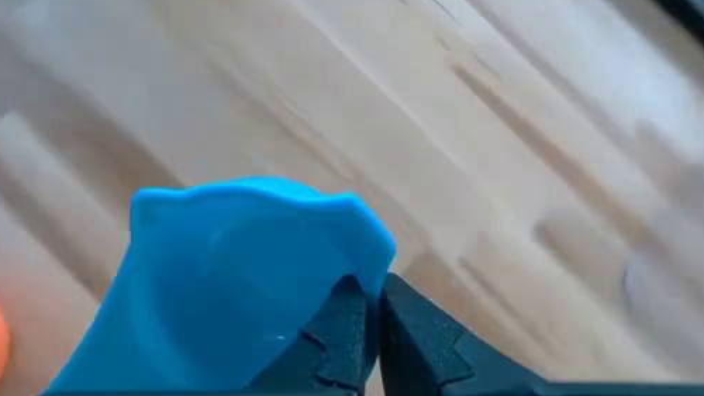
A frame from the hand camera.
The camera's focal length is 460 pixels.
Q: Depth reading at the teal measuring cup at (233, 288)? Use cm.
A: about 12.0 centimeters
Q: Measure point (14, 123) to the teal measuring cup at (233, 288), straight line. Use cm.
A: about 25.2 centimeters
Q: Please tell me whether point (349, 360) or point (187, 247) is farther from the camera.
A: point (187, 247)
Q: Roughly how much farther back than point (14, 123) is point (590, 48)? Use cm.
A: about 4.8 centimeters
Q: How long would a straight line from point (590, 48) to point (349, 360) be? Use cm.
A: about 33.4 centimeters
